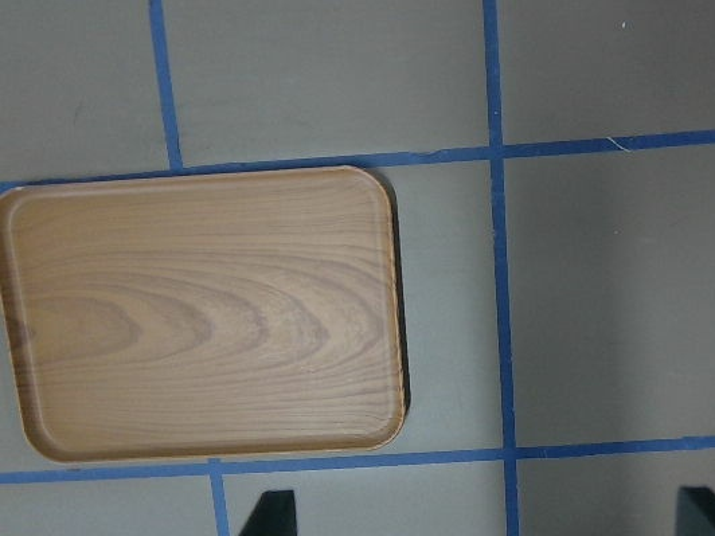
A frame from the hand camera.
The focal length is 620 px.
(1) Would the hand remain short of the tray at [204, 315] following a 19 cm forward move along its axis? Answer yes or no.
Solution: Yes
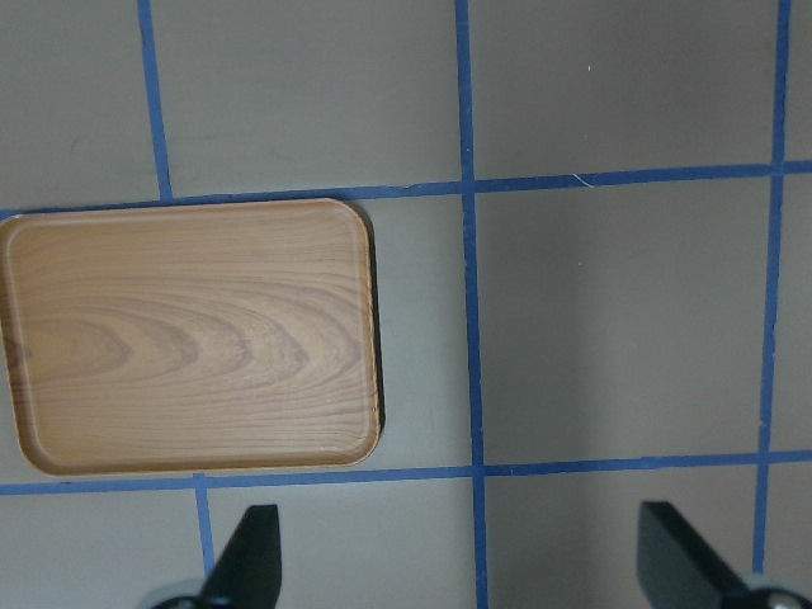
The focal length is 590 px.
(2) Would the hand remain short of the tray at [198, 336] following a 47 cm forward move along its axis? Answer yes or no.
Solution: No
